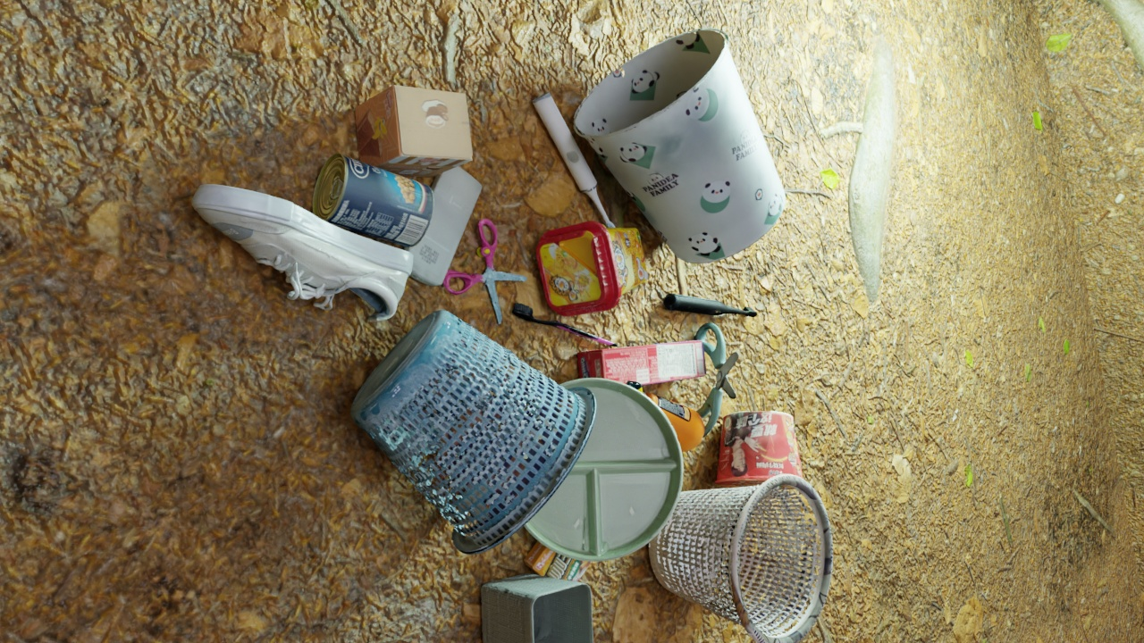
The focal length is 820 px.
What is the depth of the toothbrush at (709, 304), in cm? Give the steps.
Opposite edges: (663, 301), (756, 312)
Actual span parallel to the image plane ≈ 14.9 cm
Apparent span = √((756 − 663)² + (312 − 301)²) = 94 px
Depth = focal length × actual span / apparent span = 820 × 14.9 / 94 = 130.0 cm
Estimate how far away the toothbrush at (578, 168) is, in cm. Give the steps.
Opposite edges: (540, 96), (610, 227)
Actual span parallel to the image plane ≈ 20.5 cm
Apparent span = √((610 − 540)² + (227 − 96)²) = 149 px
Depth = focal length × actual span / apparent span = 820 × 20.5 / 149 = 112.8 cm
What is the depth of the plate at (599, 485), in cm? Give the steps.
Opposite edges: (632, 386), (584, 560)
Actual span parallel to the image plane ≈ 23.0 cm
Apparent span = √((632 − 584)² + (560 − 386)²) = 180 px
Depth = focal length × actual span / apparent span = 820 × 23.0 / 180 = 104.8 cm
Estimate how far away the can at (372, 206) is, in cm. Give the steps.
Opposite edges: (316, 181), (430, 222)
Actual span parallel to the image plane ≈ 13.2 cm
Apparent span = √((430 − 316)² + (222 − 181)²) = 121 px
Depth = focal length × actual span / apparent span = 820 × 13.2 / 121 = 89.5 cm
